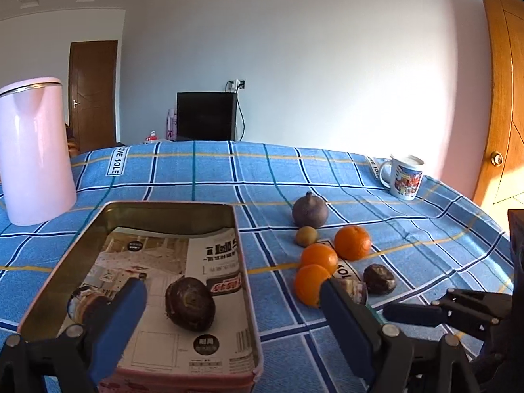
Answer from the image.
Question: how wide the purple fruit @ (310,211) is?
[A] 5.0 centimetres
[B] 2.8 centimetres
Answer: [A]

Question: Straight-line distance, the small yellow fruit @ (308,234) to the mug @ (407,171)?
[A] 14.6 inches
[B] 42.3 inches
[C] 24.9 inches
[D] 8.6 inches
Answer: [A]

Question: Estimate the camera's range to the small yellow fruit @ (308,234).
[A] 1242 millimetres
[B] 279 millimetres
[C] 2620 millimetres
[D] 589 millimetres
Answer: [B]

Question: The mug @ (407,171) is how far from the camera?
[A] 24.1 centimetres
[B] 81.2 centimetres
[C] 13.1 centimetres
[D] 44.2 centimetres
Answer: [D]

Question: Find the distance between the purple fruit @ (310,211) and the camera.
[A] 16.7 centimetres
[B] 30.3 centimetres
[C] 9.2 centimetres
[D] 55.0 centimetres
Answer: [B]

